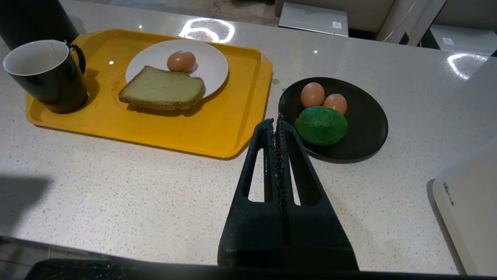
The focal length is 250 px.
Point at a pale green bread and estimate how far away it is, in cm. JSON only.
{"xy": [161, 90], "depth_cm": 45.9}
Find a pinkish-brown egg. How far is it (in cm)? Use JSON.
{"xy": [335, 102], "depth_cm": 43.6}
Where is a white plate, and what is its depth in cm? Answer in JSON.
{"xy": [211, 70], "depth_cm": 51.6}
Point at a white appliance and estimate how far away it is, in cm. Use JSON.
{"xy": [464, 184], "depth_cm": 31.8}
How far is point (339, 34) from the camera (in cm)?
164.0
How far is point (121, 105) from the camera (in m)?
0.468
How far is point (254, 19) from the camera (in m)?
2.183
